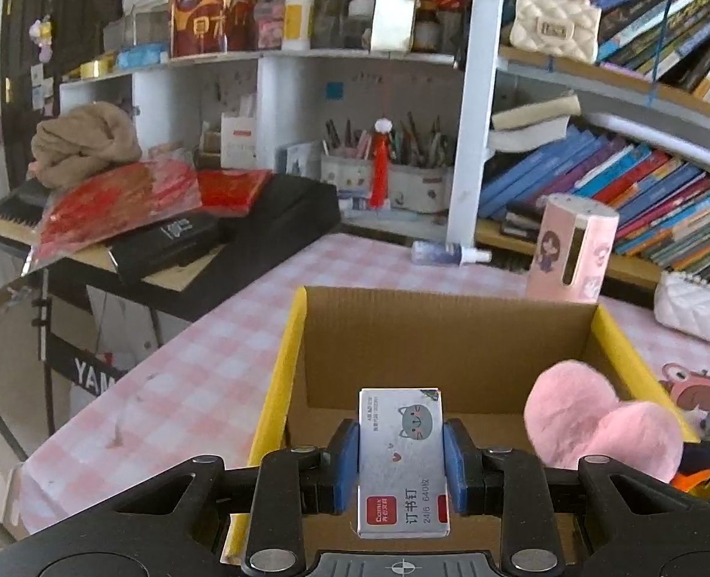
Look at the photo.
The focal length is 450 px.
Of point <305, 78> and point <646, 353>, the more distant from the viewpoint is point <305, 78>.
The estimated depth of the black keyboard located at <165, 233> from the camera is 584 millimetres.
Looking at the open cardboard box located at <452, 352> and the small spray bottle located at <449, 254>, what sits nearer the lens is the open cardboard box.
As the crow flies, the black keyboard located at <165, 233> to the small spray bottle located at <449, 254> is 406 millimetres.
From where the picture was taken, the pink cylinder holder located at <574, 248> is about 404 millimetres away.
Seen from the camera, the pink checked tablecloth located at <213, 364> lies at a depth of 422 millimetres.
Of the two, point <122, 245> and point <396, 123>, the one nearest the camera is point <122, 245>.
From the viewpoint, point <701, 244> is farther than point <192, 374> by approximately 157 millimetres.
